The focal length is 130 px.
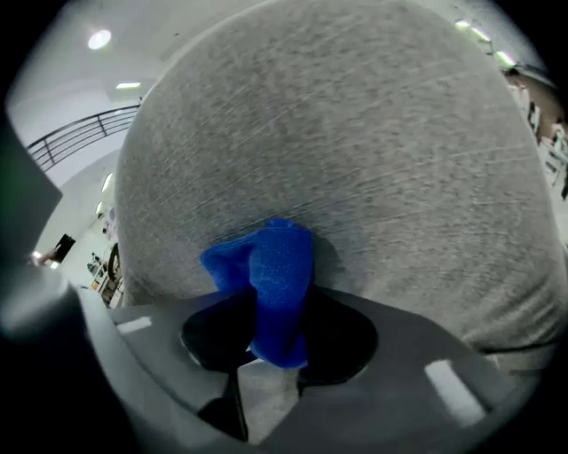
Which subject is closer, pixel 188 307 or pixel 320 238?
pixel 188 307

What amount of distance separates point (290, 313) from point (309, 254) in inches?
1.68

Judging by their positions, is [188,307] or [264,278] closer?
[188,307]

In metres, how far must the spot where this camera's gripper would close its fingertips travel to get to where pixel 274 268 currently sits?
0.04

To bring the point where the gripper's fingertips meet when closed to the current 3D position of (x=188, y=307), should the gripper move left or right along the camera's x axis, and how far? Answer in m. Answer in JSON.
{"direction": "left", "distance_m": 0.043}

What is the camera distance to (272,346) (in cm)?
8.1

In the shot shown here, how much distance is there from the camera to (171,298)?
0.14m

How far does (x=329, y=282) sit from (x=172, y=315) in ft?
0.34

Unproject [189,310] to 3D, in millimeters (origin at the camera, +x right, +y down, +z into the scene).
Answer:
(-47, 44, 52)

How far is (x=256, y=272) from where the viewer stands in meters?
0.08

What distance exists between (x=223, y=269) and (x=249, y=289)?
36 mm

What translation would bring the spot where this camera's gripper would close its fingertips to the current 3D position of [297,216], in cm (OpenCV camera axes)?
(1.6, -5.7, -2.3)

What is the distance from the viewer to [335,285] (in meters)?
0.10

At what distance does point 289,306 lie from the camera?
0.261ft

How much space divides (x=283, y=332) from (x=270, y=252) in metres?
0.06

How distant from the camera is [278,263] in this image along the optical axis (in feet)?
0.27

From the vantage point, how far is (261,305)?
81 mm

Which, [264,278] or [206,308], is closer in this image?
[206,308]

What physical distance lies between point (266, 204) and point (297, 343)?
4.32 inches

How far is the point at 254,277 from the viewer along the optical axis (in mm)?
84

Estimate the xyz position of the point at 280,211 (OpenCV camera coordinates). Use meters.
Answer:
(-0.003, -0.007, 0.084)

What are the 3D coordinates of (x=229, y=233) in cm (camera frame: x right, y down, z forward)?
(-4.0, 0.8, 9.5)

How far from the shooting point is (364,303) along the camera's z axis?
62 millimetres

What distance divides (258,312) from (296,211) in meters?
0.07
